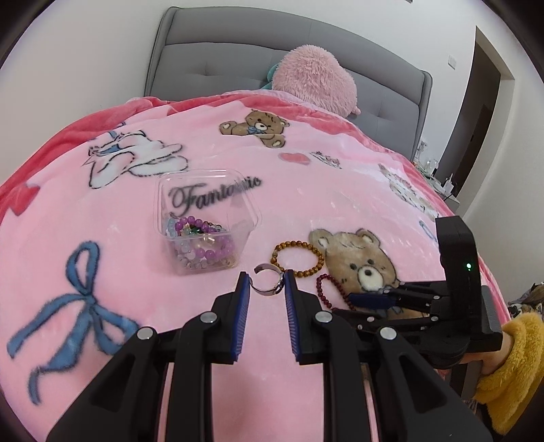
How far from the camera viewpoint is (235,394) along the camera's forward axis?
0.416ft

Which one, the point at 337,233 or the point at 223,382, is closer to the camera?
the point at 223,382

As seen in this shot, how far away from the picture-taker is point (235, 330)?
7.5 centimetres

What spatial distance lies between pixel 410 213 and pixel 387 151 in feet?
1.834

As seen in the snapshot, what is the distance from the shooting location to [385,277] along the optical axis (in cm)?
26.0

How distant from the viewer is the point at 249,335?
17.2 cm

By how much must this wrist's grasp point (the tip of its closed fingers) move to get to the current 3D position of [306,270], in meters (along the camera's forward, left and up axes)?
(0.111, -0.044, -0.015)

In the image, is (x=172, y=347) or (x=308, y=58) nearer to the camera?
(x=172, y=347)

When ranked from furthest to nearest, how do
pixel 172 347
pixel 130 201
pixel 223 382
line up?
pixel 130 201 > pixel 223 382 > pixel 172 347

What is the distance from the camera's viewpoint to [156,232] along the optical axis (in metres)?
0.225

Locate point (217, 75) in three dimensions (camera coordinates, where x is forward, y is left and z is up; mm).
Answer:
(764, 241, 716)

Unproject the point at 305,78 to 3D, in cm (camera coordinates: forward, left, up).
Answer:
(67.1, -14.5, 59.8)

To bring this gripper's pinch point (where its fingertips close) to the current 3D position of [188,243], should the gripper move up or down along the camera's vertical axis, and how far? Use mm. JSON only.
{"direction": "up", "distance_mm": 21}

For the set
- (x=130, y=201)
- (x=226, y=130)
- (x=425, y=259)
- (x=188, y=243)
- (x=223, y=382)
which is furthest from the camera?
(x=226, y=130)

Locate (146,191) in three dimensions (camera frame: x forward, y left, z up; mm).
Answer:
(259, 175, 52)

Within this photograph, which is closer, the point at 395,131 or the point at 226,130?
the point at 226,130

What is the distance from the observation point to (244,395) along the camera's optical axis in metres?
0.128

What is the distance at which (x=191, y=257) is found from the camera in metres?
0.199

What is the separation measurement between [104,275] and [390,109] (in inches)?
50.07

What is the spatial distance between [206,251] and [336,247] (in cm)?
18.2

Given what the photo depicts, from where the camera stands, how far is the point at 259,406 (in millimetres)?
122

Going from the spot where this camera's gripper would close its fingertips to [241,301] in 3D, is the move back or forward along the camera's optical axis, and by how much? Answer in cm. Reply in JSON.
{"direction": "back", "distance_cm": 3.6}

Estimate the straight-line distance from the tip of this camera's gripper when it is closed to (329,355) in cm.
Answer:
7.4

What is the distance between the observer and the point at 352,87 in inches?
28.72

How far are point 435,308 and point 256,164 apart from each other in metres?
0.379

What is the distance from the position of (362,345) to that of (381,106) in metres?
1.176

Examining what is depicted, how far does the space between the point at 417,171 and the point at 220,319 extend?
100.0 cm
